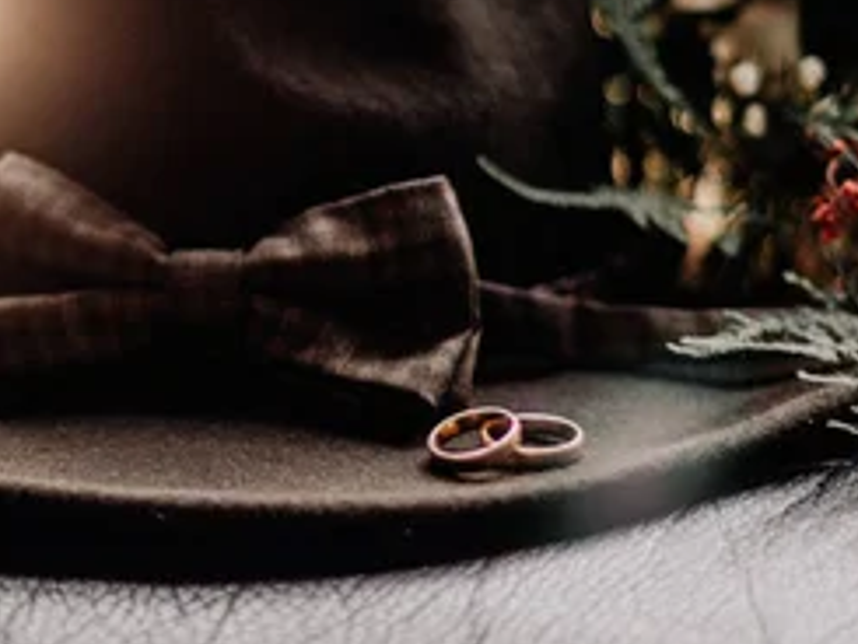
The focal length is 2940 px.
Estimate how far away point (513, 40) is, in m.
0.705
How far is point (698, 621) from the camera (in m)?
0.584
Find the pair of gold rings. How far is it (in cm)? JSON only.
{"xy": [502, 442], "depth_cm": 61.9}
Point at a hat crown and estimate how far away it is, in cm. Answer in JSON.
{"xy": [281, 47], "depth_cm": 69.2}
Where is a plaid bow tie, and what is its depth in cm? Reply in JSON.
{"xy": [243, 302], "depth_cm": 66.8}
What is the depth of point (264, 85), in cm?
68.7
